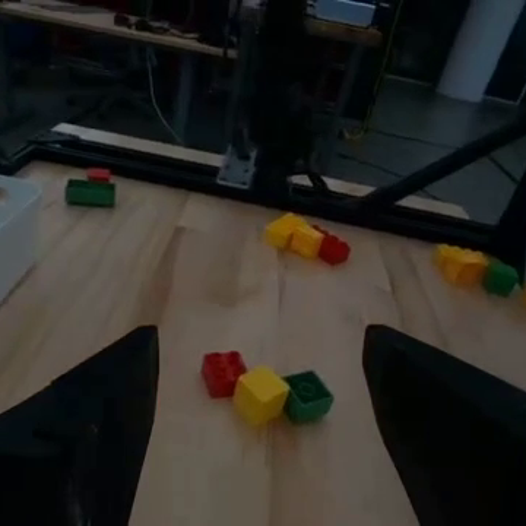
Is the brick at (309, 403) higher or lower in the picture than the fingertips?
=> lower
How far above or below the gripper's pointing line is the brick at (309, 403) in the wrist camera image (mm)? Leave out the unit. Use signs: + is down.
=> 172
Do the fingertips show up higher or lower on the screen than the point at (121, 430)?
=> higher
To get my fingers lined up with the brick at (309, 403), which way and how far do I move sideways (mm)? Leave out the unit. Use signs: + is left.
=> -57
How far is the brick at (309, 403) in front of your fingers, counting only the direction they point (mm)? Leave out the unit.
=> 215
